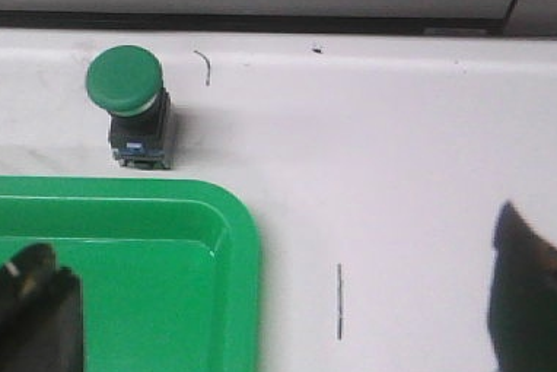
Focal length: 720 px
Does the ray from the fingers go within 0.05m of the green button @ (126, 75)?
no

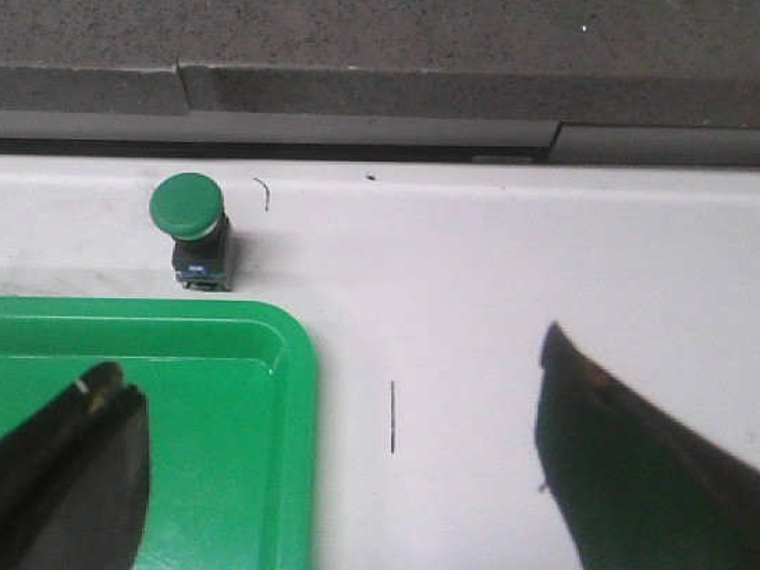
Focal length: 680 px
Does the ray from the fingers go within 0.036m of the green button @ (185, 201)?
no

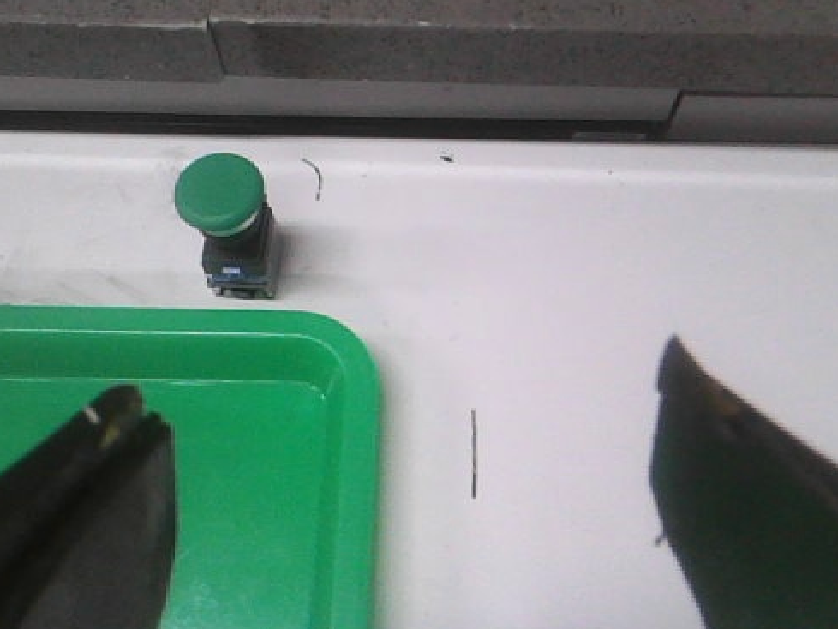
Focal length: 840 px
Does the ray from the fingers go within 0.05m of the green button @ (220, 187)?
no

